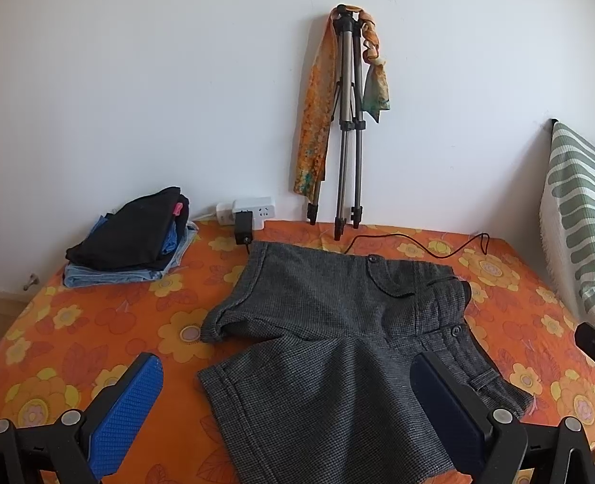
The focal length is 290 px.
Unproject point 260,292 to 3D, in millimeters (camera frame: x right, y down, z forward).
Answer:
(-56, 77, 438)

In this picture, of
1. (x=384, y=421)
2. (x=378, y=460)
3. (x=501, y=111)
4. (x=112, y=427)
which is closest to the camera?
(x=112, y=427)

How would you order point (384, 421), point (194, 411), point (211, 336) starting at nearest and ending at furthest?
point (384, 421), point (194, 411), point (211, 336)

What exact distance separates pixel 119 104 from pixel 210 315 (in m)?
0.56

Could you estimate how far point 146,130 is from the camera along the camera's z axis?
0.59 m

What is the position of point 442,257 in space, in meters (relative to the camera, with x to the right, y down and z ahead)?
(0.335, 0.029, 0.620)

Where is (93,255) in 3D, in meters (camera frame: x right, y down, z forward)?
(-0.381, 0.016, 0.451)

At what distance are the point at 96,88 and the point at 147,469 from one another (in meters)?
0.77

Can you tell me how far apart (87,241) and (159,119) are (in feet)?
1.04

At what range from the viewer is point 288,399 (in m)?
0.29

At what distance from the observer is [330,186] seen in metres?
0.69

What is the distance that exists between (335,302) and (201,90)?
51.9 centimetres

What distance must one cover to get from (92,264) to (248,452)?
1.440 ft

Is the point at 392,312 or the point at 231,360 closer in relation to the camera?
the point at 231,360

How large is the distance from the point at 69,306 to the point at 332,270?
0.50 meters

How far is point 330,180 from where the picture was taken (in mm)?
680

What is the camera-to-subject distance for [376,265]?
1.692 feet

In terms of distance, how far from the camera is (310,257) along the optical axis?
0.53 meters

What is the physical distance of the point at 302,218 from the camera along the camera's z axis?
0.73 meters

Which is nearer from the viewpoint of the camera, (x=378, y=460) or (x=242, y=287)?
(x=378, y=460)

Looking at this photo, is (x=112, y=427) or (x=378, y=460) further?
(x=378, y=460)

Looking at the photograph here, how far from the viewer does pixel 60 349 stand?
0.32 meters

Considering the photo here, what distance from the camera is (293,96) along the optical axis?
1.910ft
